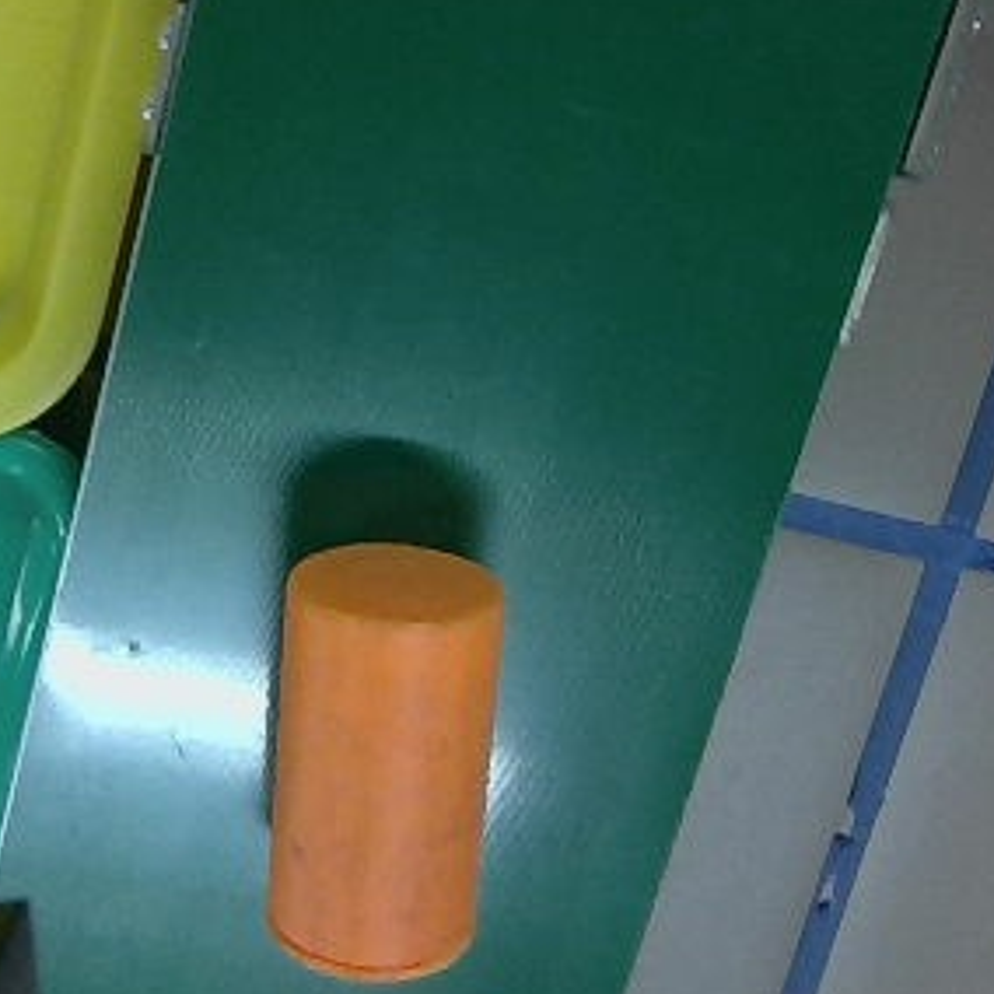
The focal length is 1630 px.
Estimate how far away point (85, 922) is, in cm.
37.7
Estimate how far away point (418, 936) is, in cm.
35.0
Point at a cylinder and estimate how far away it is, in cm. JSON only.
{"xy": [386, 691], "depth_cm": 33.2}
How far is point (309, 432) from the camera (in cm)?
35.2
